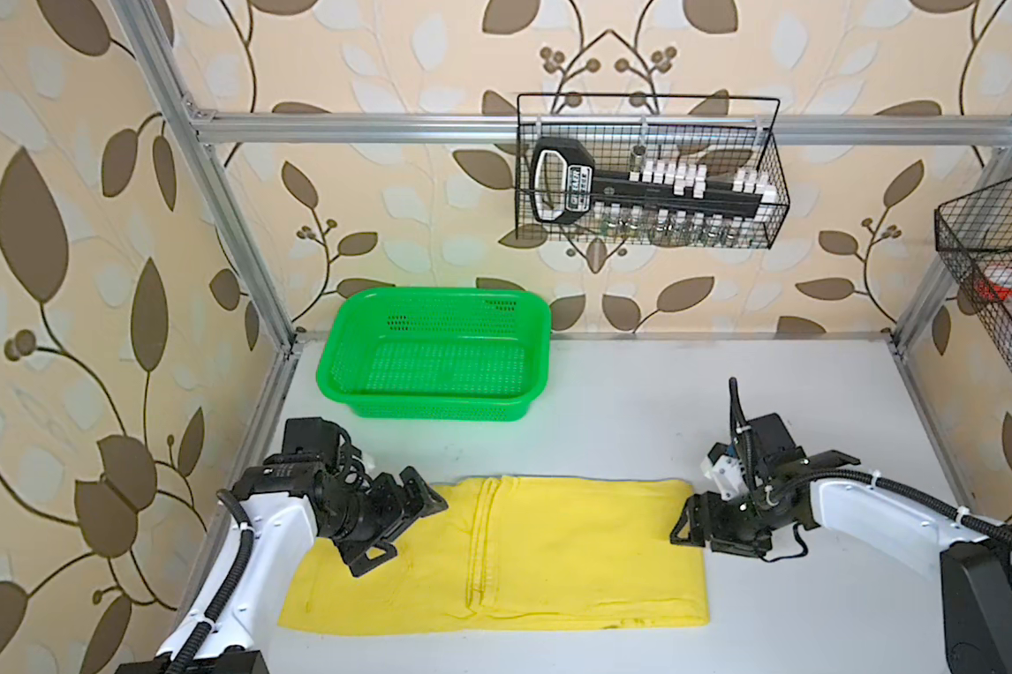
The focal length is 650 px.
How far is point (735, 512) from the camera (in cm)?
80.9
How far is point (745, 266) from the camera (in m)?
1.14
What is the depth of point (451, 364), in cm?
118.4
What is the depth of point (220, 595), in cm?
46.7
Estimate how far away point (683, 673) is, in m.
0.88
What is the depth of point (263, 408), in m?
1.19
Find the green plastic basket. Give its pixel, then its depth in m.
(394, 352), 1.205 m
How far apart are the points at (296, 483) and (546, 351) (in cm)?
55.9
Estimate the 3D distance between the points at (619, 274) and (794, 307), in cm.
34.1
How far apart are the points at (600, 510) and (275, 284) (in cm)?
71.9
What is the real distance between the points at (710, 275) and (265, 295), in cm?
80.3
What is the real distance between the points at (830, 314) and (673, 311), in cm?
29.9
